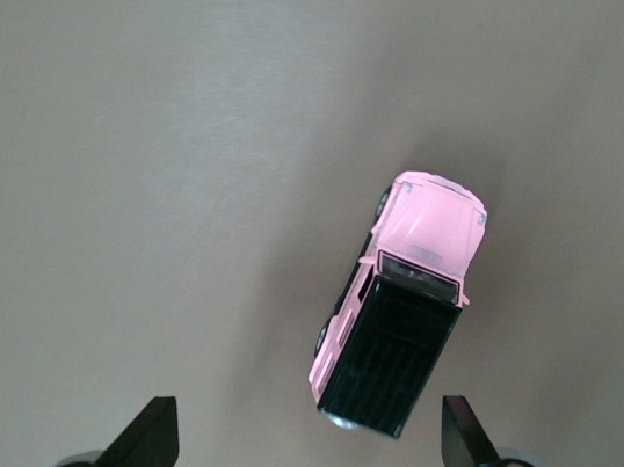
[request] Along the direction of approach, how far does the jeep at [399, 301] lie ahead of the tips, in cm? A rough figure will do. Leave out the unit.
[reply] 4
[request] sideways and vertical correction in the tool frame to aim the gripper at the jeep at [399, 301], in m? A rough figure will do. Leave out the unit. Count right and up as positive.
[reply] [+0.04, +0.03]
